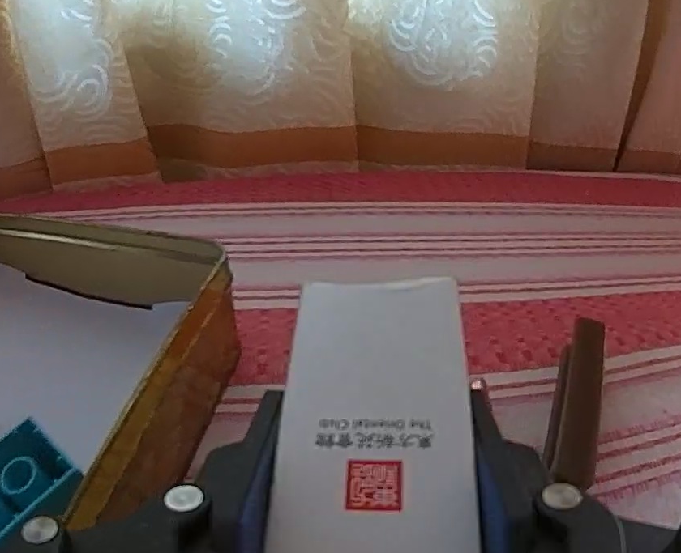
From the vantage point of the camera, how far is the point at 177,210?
33.8 centimetres

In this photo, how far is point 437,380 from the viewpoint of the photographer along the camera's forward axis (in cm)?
10.4

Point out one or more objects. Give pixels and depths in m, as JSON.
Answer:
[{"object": "striped red bedcover", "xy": [630, 244], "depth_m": 0.319}, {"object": "white box", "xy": [374, 438], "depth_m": 0.096}, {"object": "open gold tin", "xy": [192, 325], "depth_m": 0.168}, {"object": "brown case", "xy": [577, 397], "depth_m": 0.165}]

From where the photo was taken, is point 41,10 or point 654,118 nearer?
point 41,10

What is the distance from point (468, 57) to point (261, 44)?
155mm

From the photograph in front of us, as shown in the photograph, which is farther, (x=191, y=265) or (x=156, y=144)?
(x=156, y=144)

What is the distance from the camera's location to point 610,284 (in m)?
0.275

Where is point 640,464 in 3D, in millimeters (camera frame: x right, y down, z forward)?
(124, 79, 168)

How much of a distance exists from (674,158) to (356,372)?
0.491 metres

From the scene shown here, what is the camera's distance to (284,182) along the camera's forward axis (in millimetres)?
376

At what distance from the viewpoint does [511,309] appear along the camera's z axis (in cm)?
25.4

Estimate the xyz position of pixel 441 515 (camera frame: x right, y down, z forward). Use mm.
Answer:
(18, 45, 84)

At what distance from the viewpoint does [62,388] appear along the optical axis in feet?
0.625

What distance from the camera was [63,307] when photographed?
0.765 ft

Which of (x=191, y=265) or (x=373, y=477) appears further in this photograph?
(x=191, y=265)

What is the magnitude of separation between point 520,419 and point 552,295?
9.9cm

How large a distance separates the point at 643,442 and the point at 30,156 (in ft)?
1.470

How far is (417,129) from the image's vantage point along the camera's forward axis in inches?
15.19
